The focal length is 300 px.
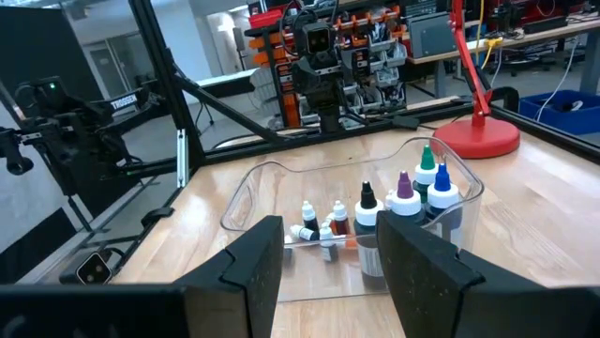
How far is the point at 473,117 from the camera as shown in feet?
1.905

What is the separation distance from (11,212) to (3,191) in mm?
147

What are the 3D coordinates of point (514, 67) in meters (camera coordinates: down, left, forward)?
(-1.123, -2.316, 3.277)

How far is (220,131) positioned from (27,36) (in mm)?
1915

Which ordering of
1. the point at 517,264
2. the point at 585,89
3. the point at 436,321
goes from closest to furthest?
1. the point at 436,321
2. the point at 517,264
3. the point at 585,89

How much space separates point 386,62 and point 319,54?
5.661 ft

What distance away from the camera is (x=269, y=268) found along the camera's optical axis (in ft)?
0.256

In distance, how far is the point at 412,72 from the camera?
2.295 meters

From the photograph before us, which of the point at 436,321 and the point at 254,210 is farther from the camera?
the point at 254,210

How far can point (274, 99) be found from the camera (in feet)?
8.982

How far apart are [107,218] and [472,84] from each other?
116.82 inches

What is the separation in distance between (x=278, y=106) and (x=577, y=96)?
2.336 meters

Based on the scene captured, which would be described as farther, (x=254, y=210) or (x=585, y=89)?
(x=585, y=89)

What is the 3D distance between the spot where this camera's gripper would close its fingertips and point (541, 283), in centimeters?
29.6

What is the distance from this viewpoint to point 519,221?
14.57 inches

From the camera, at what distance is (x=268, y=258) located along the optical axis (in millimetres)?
76

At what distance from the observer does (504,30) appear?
244.4cm

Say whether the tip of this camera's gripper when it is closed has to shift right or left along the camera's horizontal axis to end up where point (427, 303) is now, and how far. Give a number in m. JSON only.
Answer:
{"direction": "right", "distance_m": 0.019}

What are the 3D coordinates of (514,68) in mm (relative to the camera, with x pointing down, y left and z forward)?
(-1115, -2320, 3283)

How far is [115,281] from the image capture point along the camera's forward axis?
0.423 m

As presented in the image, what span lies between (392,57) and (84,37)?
11.993 ft

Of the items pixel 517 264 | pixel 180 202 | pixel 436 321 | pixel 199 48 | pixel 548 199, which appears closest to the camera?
pixel 436 321

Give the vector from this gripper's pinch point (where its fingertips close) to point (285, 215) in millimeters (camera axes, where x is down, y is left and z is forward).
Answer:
(55, 37, 383)

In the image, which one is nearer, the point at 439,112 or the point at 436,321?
the point at 436,321

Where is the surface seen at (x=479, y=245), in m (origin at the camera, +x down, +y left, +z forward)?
(0.086, -0.204, 0.346)

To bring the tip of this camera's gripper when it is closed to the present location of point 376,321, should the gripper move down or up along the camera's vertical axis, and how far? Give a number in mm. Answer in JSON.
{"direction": "down", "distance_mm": 125}

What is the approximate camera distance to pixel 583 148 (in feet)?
1.526
